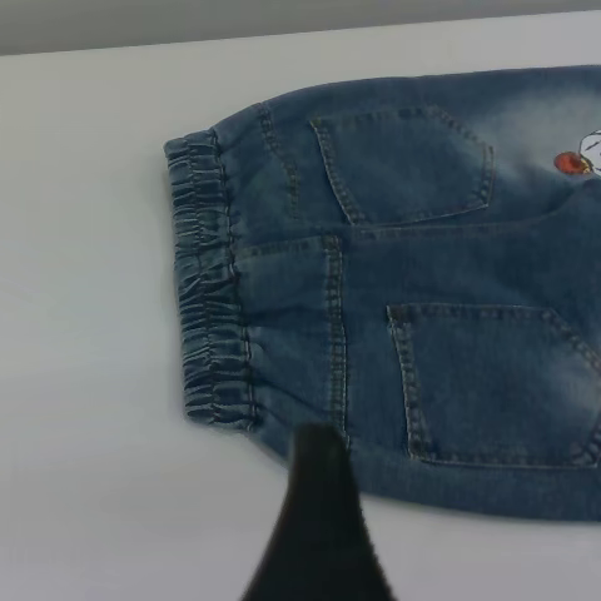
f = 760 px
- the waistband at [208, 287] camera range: 52.0 centimeters
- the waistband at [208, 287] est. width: 4.2 centimeters
